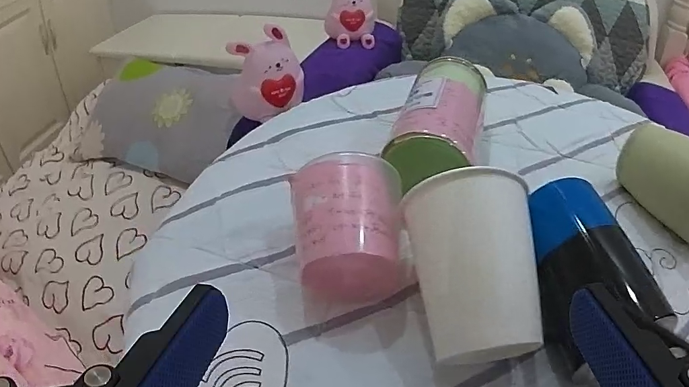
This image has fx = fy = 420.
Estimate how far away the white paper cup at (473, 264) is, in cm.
21.2
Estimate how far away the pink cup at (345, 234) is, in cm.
24.3
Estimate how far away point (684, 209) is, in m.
0.260
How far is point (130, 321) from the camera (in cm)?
20.6
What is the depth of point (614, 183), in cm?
33.7
